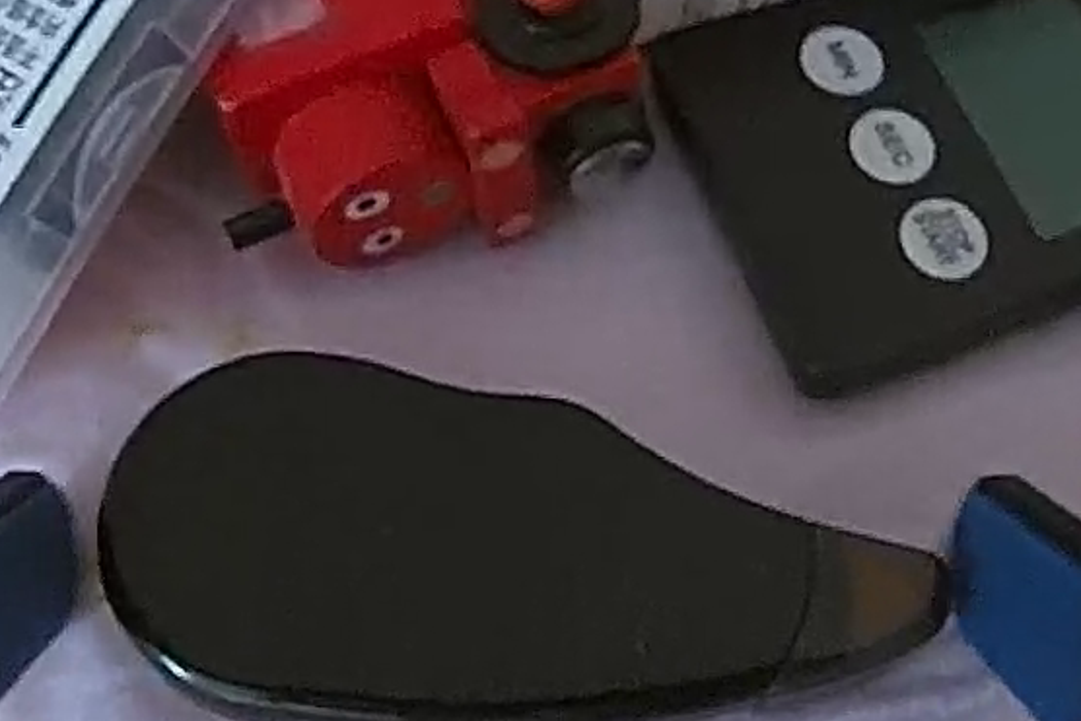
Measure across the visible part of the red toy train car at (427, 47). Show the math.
Real span ≈ 4.8 cm
Endpoints: (204, 84), (638, 13)
Span in pixels = √((638 − 204)² + (84 − 13)²) = 440 px
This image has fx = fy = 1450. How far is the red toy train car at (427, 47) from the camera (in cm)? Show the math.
Distance = focal length × real span ÷ span in pixels = 1450 × 4.8 ÷ 440 = 15.8 cm
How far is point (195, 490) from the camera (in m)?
0.143
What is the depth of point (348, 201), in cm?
15.7
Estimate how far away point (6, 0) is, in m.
0.157
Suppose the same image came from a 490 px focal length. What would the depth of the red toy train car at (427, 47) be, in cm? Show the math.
Distance = focal length × real span ÷ span in pixels = 490 × 4.8 ÷ 440 = 5.3 cm
